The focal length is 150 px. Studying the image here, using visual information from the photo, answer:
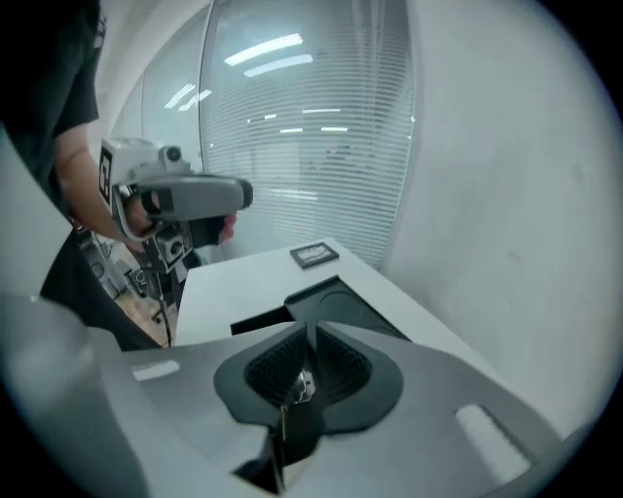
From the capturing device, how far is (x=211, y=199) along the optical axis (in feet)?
0.289

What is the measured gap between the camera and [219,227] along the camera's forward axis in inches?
5.99

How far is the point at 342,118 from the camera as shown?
1.517 feet

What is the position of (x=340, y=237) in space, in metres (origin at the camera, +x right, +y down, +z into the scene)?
(0.146, -0.043, 0.719)

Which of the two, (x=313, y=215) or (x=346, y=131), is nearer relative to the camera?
(x=346, y=131)

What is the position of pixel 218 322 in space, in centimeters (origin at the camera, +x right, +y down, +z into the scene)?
(-22.3, 18.4, 30.0)

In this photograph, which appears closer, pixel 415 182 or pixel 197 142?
pixel 415 182

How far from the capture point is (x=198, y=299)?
0.350 m

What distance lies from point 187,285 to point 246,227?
0.563 m

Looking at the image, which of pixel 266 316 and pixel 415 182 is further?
pixel 415 182

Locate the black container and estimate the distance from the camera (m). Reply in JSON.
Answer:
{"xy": [341, 304], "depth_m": 0.279}

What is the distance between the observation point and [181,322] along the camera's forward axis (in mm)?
280

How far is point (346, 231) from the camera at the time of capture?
696mm

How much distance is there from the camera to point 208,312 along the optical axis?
31.9cm

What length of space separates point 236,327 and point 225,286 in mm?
197

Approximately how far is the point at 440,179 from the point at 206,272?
929 mm

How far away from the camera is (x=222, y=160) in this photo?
704mm

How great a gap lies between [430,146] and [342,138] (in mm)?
344
